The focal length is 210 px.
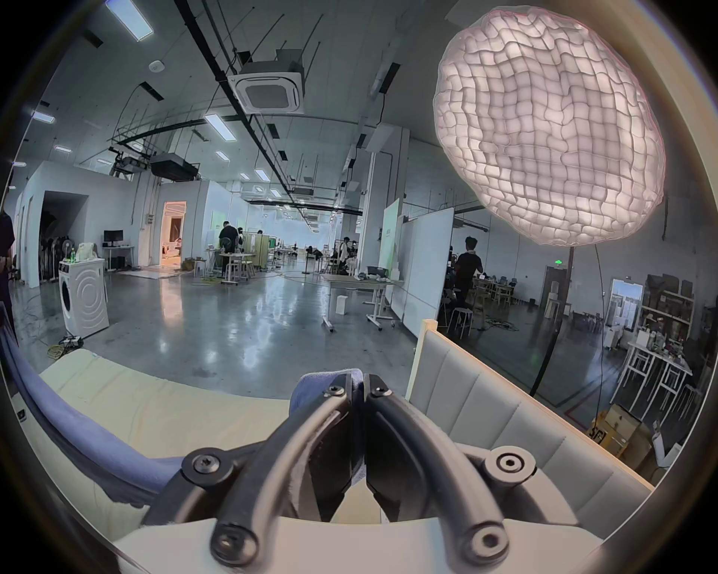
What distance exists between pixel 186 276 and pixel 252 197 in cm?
350.4

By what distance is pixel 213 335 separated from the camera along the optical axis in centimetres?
211.6

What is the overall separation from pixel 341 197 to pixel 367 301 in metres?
4.152

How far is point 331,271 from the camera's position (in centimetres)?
668.6

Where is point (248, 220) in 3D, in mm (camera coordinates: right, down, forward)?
(-3677, -2210, 6198)

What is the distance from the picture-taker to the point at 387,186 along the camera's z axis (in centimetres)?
542.2

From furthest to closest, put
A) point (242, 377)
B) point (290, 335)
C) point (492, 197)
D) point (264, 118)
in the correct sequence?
point (264, 118), point (290, 335), point (242, 377), point (492, 197)

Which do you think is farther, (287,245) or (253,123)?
(287,245)

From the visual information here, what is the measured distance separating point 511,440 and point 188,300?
4403 millimetres

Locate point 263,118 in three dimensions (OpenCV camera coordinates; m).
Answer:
(-2.800, -4.968, 4.509)

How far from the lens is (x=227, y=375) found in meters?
1.492

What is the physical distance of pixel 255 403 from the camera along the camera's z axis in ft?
2.363

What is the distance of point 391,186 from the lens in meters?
5.428

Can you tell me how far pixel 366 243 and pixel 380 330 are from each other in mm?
3093

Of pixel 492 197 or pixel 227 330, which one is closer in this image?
pixel 492 197

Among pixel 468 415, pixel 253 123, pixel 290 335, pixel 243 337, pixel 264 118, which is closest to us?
pixel 468 415

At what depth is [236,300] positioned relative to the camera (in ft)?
11.719

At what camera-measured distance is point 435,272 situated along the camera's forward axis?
251.8 centimetres

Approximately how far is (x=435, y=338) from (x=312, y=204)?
22.352 feet

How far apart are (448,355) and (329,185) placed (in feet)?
25.582

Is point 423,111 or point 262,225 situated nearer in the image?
point 423,111

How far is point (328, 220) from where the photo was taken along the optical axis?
6772mm

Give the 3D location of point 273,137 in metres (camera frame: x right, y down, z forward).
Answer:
(-2.817, -4.926, 5.485)
